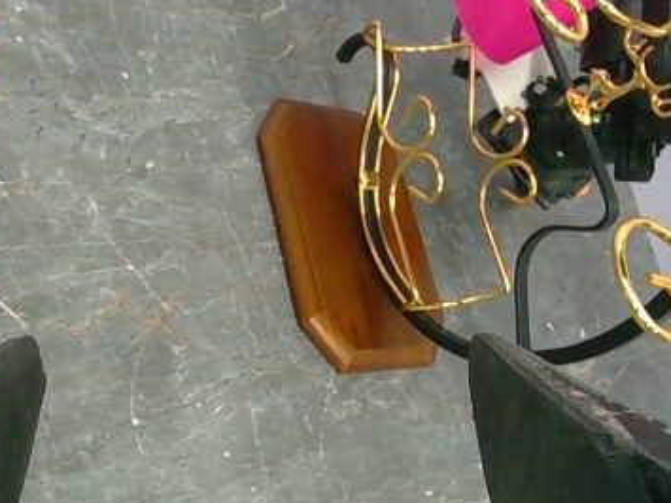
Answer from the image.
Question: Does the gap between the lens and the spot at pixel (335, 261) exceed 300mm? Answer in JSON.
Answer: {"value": true}

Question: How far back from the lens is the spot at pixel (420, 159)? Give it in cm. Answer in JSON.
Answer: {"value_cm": 66.1}

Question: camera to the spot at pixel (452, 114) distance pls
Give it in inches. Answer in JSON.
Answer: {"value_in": 28.5}

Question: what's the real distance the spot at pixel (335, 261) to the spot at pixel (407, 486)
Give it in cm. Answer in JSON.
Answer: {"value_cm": 16.2}

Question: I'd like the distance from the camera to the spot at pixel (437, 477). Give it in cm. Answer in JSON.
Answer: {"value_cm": 52.7}

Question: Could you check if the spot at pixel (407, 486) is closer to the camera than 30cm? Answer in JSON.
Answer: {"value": false}

